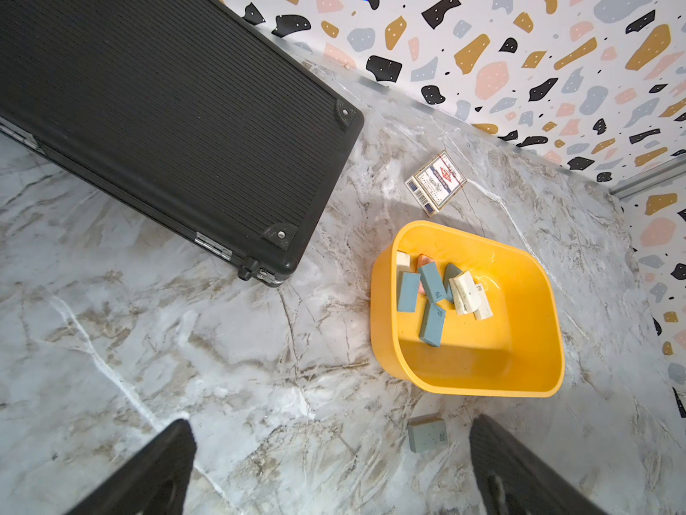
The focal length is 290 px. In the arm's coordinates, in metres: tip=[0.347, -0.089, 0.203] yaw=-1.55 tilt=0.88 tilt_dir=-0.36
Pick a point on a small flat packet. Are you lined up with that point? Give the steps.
Small flat packet: at (435, 181)
Spot straight below the gripper: (247, 395)
Error right in the picture ≈ 0.229 m
Error up in the picture ≈ 0.253 m
Picture right, in the arm's axes = (cos(yaw), sin(yaw)) = (cos(-1.55), sin(-1.55)) = (0.021, -1.000)
Picture up, in the arm's axes = (-sin(yaw), cos(yaw)) = (1.000, 0.021)
Move = error right × picture right + error up × picture up = 0.229 × (0.021, -1.000) + 0.253 × (1.000, 0.021) = (0.258, -0.224) m
New position = tip + move = (0.347, -0.089) + (0.258, -0.224) = (0.605, -0.313) m
Distance to move = √(0.258² + (-0.224)²) = 0.342 m
Lined up (within 0.02 m)? 0.342 ≥ 0.02, so no
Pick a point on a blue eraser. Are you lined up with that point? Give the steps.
Blue eraser: at (431, 279)
Spot straight below the gripper: (247, 395)
Error right in the picture ≈ 0.200 m
Error up in the picture ≈ 0.116 m
Picture right, in the arm's axes = (cos(yaw), sin(yaw)) = (cos(-1.55), sin(-1.55)) = (0.021, -1.000)
Picture up, in the arm's axes = (-sin(yaw), cos(yaw)) = (1.000, 0.021)
Move = error right × picture right + error up × picture up = 0.200 × (0.021, -1.000) + 0.116 × (1.000, 0.021) = (0.120, -0.198) m
New position = tip + move = (0.347, -0.089) + (0.120, -0.198) = (0.467, -0.287) m
Distance to move = √(0.120² + (-0.198)²) = 0.232 m
Lined up (within 0.02 m)? 0.232 ≥ 0.02, so no
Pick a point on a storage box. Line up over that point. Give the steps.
Storage box: at (540, 312)
Spot straight below the gripper: (247, 395)
Error right in the picture ≈ 0.351 m
Error up in the picture ≈ 0.085 m
Picture right, in the arm's axes = (cos(yaw), sin(yaw)) = (cos(-1.55), sin(-1.55)) = (0.021, -1.000)
Picture up, in the arm's axes = (-sin(yaw), cos(yaw)) = (1.000, 0.021)
Move = error right × picture right + error up × picture up = 0.351 × (0.021, -1.000) + 0.085 × (1.000, 0.021) = (0.092, -0.349) m
New position = tip + move = (0.347, -0.089) + (0.092, -0.349) = (0.439, -0.438) m
Distance to move = √(0.092² + (-0.349)²) = 0.361 m
Already lined up (within 0.02 m)? 0.361 ≥ 0.02, so no
